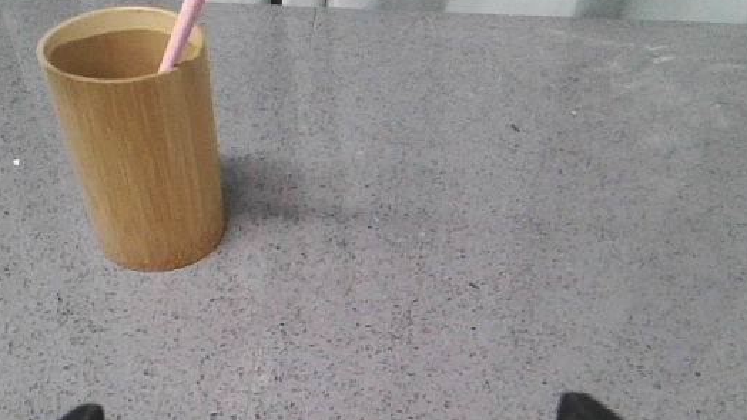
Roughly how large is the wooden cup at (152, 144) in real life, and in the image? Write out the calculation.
Physical size: about 14.6 cm
Edges: (109, 8), (190, 262)
Apparent size = sqrt((190 - 109)^2 + (262 - 8)^2) = 267 px
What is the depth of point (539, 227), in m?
0.457
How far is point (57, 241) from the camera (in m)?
0.439
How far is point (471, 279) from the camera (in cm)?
42.2
